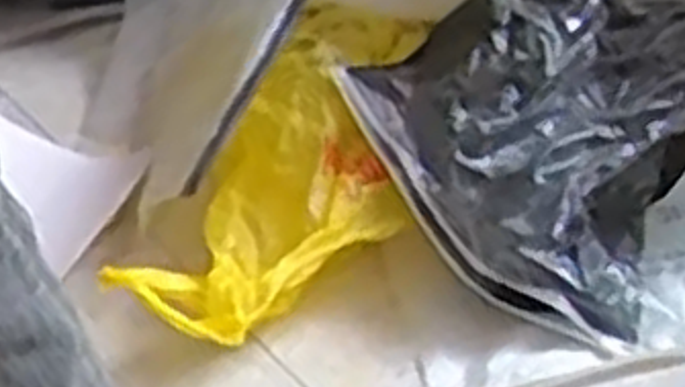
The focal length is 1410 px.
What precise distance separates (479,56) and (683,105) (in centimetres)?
13.7

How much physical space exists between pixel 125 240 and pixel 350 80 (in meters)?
0.193

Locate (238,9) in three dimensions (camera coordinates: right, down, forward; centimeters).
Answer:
(-7.5, -13.3, 103.4)

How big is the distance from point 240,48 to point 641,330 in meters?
0.333

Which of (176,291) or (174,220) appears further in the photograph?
(174,220)

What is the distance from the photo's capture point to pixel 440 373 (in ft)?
2.808

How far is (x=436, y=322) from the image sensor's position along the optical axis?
0.885 metres

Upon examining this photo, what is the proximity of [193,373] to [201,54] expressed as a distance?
0.243 metres

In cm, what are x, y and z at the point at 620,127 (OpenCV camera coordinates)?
(17.8, -4.2, 89.7)

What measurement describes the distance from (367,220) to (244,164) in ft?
0.320

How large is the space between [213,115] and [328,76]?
80mm

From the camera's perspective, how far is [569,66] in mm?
937

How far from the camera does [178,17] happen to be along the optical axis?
1.069 metres

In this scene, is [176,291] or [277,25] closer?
[176,291]

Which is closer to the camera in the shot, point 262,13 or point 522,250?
point 522,250

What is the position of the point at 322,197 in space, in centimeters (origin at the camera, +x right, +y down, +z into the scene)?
(-1.3, 0.3, 89.7)

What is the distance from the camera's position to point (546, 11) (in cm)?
93.0

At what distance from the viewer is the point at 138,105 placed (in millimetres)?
1068

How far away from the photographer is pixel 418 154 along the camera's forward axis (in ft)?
2.947

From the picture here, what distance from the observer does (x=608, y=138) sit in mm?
894

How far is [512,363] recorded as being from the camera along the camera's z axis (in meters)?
0.857
